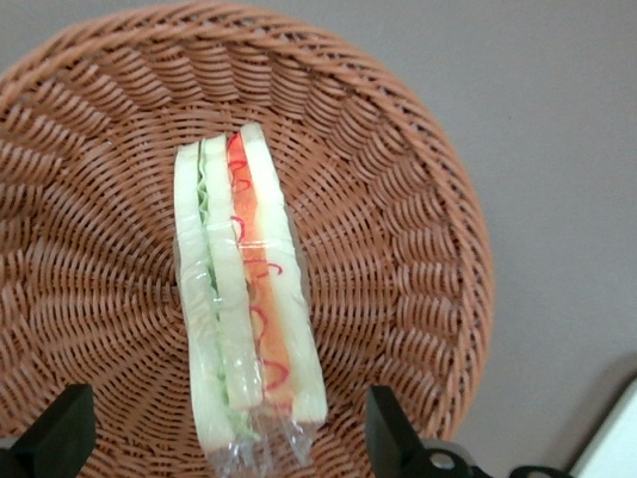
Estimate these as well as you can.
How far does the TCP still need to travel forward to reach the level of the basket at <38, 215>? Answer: 0.117 m.
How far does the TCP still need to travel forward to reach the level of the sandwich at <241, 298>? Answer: 0.015 m.
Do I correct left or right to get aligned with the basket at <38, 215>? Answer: Left.
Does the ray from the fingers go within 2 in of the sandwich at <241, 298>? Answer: Yep.
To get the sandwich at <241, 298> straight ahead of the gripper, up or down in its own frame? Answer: Up.
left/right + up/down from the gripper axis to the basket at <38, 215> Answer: 0.122 m left; 0.051 m up.
